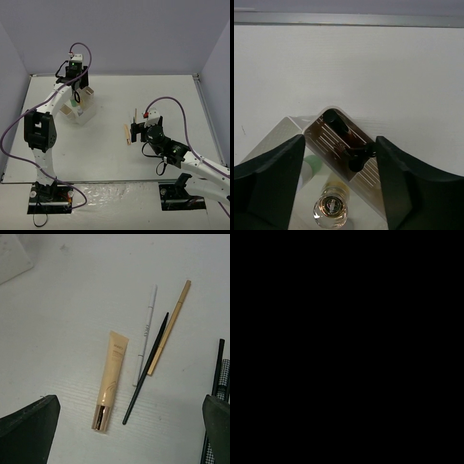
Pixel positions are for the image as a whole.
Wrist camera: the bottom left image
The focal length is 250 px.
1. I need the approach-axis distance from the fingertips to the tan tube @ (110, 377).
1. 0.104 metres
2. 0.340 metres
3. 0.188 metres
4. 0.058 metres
1.
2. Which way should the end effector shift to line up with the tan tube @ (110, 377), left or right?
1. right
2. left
2.
